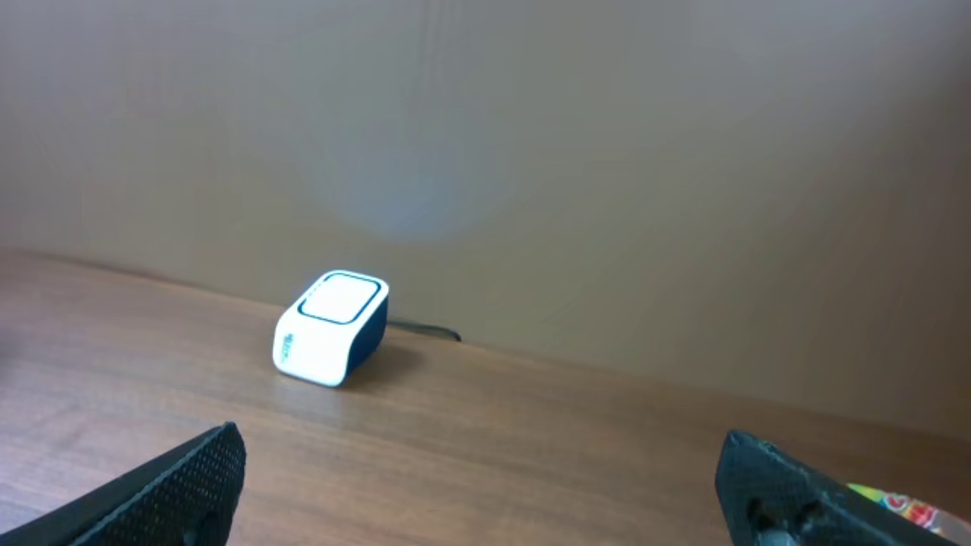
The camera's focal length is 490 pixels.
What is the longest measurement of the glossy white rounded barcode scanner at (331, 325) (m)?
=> 0.144 meters or so.
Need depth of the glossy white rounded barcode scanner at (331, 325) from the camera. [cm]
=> Maybe 51.7 centimeters.
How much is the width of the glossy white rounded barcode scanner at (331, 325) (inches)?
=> Around 4.0 inches across.
